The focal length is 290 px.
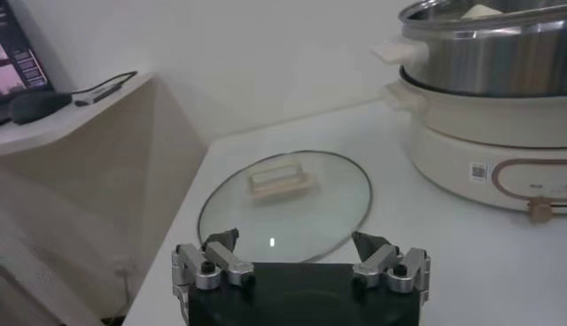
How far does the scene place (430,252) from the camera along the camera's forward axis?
329 millimetres

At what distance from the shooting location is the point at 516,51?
0.251 meters

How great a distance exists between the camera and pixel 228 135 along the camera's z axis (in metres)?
0.760

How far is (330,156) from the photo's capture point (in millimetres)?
542

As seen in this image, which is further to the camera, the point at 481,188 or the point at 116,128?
the point at 116,128

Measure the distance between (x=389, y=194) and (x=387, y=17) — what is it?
0.404 m

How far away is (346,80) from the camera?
0.679m

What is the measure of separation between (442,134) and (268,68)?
1.416ft

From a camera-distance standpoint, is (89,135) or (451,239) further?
(89,135)

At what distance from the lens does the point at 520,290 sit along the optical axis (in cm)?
27.2

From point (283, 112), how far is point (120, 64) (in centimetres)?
39.9

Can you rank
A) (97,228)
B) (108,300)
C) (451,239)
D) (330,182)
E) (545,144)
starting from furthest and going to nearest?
1. (108,300)
2. (97,228)
3. (330,182)
4. (451,239)
5. (545,144)

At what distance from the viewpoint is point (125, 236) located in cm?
95.5

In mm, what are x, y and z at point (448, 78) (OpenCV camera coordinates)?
(174, -91, 307)

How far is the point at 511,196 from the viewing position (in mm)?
324

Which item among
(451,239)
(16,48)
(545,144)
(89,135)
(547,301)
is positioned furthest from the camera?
(89,135)

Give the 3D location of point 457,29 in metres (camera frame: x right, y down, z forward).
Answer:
(0.164, -0.128, 0.274)

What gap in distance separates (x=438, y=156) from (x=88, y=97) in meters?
0.564

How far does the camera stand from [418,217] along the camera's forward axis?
375 mm

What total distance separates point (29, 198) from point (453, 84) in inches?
44.73

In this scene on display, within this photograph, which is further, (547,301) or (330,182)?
(330,182)

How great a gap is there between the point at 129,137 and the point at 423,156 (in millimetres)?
711

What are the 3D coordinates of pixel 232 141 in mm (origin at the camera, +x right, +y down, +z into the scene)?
(-129, -57, 720)
